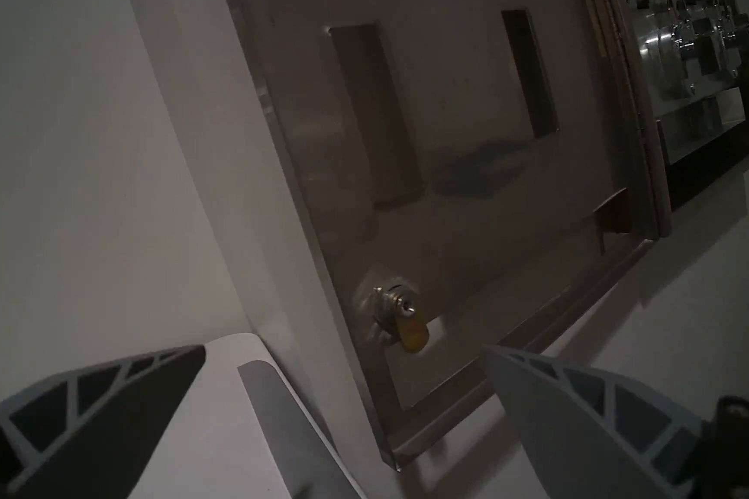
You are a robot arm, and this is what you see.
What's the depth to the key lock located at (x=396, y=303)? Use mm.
191 mm
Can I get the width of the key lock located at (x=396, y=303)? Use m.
0.021 m
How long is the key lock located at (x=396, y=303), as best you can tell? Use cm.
3.3 cm
